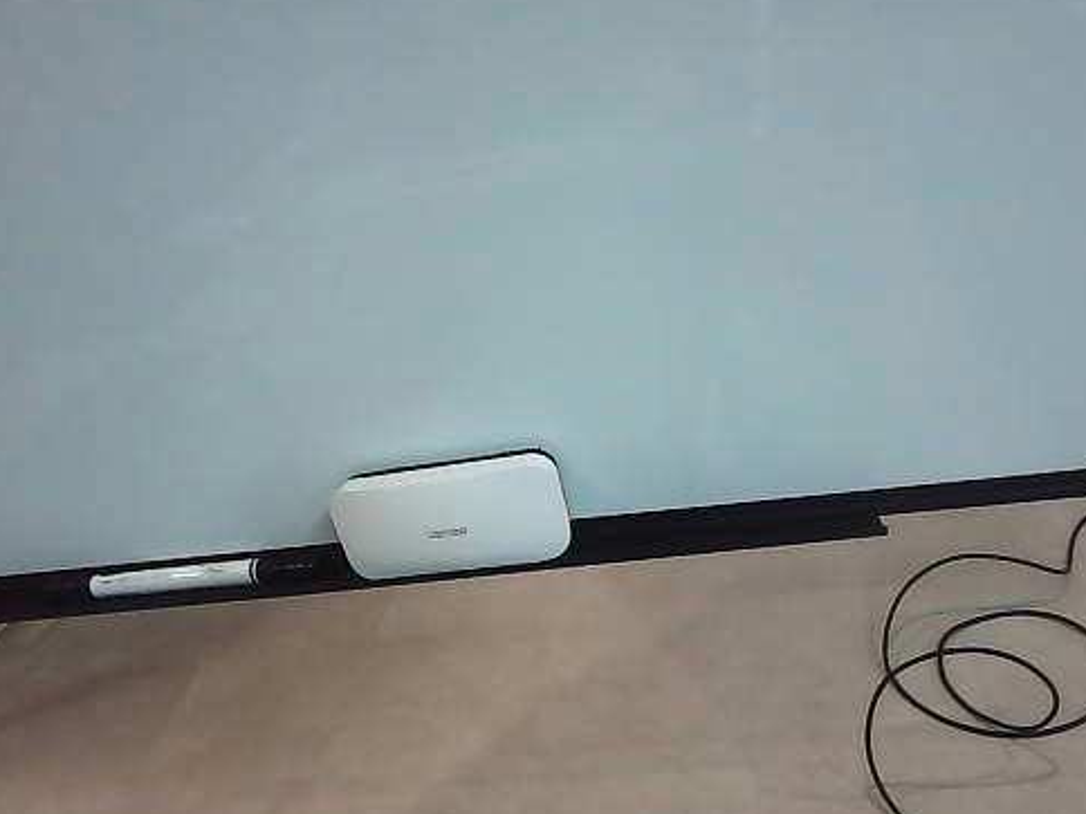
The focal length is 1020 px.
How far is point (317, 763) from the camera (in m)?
1.493
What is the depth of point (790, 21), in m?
0.434
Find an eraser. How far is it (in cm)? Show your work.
Pixel: (454, 516)
Endpoints: (338, 535), (566, 502)
Size in the image = √((566 − 338)² + (535 − 502)²) = 230 px
True size ≈ 13.1 cm
Depth = focal length × true size ÷ size in the image = 1020 × 13.1 ÷ 230 = 58.1 cm
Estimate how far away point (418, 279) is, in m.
0.511
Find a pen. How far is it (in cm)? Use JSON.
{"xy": [185, 577], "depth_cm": 60.7}
